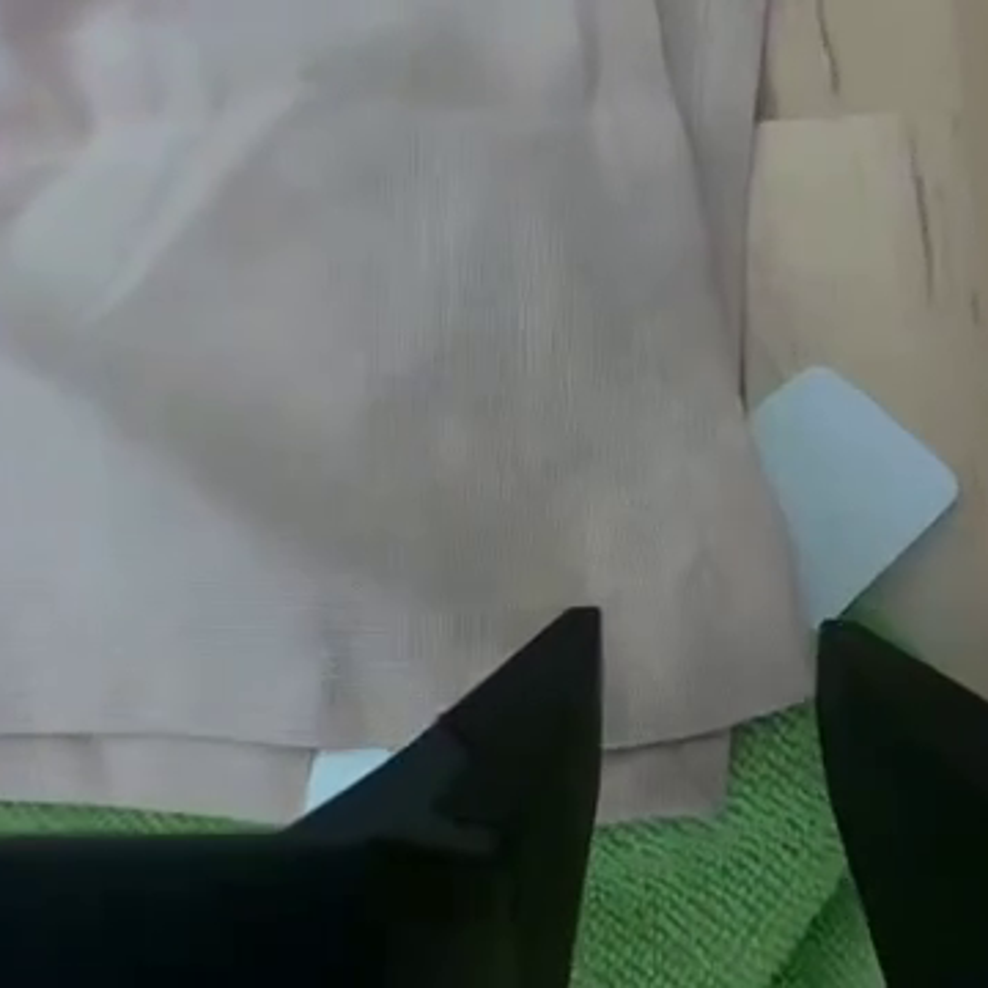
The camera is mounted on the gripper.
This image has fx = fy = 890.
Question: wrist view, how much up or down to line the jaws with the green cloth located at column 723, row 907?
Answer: 2.1 inches down

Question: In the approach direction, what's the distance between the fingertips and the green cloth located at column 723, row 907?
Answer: around 0.4 inches

